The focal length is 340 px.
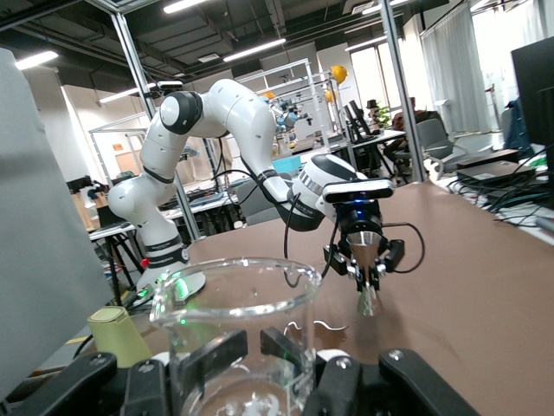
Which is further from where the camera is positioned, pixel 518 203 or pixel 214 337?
pixel 518 203

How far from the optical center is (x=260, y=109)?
2.518 feet

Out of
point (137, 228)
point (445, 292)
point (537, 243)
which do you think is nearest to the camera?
point (445, 292)

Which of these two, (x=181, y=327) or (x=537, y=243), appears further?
(x=537, y=243)

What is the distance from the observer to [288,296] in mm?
136

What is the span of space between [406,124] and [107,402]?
1.615 m

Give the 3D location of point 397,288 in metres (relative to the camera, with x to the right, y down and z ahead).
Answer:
(0.275, 0.182, 0.772)

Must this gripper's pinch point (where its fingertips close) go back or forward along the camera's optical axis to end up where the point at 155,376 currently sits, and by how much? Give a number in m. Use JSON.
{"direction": "back", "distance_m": 0.058}

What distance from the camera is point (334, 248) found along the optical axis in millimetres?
654

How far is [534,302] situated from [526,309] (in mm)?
27

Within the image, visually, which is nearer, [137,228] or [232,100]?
[232,100]

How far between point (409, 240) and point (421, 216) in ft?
0.685

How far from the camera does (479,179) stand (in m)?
1.221

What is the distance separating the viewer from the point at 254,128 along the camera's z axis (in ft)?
2.480

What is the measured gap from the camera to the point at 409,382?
9.0 centimetres

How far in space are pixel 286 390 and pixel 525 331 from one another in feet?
2.015

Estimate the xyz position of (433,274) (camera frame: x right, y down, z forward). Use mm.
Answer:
(364, 153, 785)

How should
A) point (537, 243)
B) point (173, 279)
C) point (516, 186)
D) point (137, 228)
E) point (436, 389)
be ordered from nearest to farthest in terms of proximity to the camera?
point (436, 389), point (173, 279), point (537, 243), point (137, 228), point (516, 186)

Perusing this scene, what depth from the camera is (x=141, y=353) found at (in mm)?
488

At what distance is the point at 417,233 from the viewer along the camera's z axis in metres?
1.024

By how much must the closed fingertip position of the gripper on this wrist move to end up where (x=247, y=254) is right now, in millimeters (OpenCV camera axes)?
(-113, 116, 1151)

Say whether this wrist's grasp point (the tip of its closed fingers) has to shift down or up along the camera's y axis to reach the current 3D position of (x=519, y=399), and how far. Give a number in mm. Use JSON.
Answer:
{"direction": "down", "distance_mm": 188}

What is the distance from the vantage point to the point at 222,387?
97 mm

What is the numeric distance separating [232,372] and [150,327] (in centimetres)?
90.2

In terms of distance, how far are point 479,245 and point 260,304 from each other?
2.891 ft

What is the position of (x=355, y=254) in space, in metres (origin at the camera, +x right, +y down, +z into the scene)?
(0.137, 0.081, 0.602)

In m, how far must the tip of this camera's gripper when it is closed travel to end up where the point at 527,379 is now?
0.491
